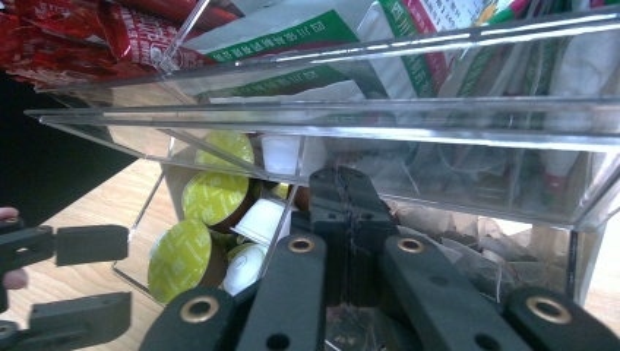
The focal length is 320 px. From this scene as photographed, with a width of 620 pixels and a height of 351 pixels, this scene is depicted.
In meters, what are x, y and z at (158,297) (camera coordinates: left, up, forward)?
(0.091, -0.074, 0.191)

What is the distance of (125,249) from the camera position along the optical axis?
0.22 m

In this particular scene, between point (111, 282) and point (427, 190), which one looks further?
point (111, 282)

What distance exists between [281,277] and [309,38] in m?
0.07

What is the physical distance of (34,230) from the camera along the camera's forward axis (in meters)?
0.19

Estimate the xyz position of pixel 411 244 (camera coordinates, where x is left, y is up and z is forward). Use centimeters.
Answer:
(-2.3, -1.6, 7.2)

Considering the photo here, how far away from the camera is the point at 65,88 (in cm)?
16.1

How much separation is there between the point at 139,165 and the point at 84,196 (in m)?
0.10

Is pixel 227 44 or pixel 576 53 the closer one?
pixel 576 53

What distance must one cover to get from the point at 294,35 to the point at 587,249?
0.395 ft

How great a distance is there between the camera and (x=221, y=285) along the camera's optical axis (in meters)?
0.20

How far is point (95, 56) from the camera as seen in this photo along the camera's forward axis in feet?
0.44

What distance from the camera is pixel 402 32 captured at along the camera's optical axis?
8.3 centimetres

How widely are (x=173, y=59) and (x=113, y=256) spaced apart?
16.7 centimetres

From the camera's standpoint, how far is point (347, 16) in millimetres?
92

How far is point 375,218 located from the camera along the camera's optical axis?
0.08 metres
